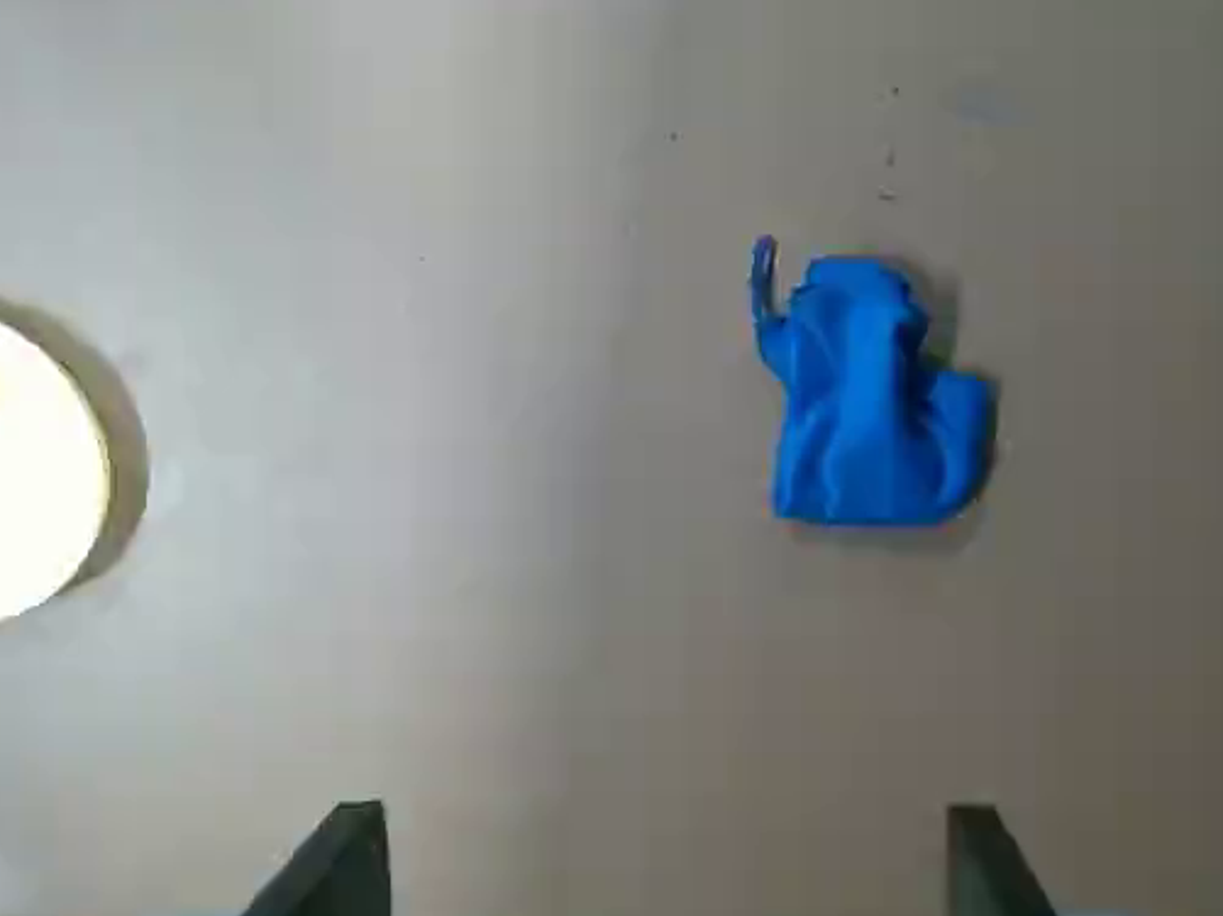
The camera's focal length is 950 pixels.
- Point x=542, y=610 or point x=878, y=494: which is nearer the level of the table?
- Point x=542, y=610 is lower.
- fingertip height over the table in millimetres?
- The drop is 393 millimeters.
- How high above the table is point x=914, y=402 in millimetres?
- It's 16 millimeters up.
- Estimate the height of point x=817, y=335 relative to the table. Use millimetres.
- It's 20 millimeters up.
